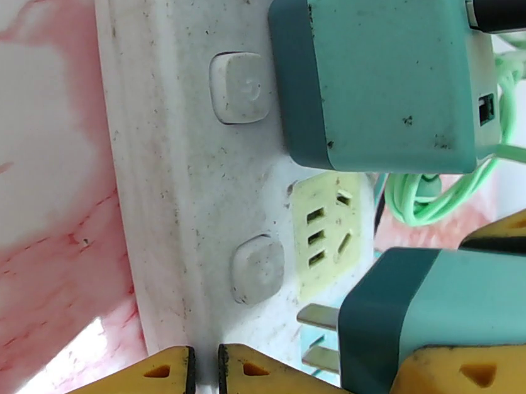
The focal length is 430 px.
<question>If the white power strip at (165,92) drifted to the right in the image and the teal cube plug at (467,300) didn't move, would the two get closer horizontally?</question>
<answer>yes</answer>
<question>If the camera fired its flash, would the empty pale-yellow socket at (325,230) catch more of that light than the teal cube plug at (467,300)?</question>
<answer>no</answer>
<question>For the teal cube plug at (467,300) to have a smaller x coordinate than the white power strip at (165,92), which way must the x-axis increase across the image: right or left?</question>
<answer>left</answer>
<question>Considering only the white power strip at (165,92) and the teal cube plug at (467,300), is the teal cube plug at (467,300) in the background or the foreground?</question>
<answer>the foreground</answer>
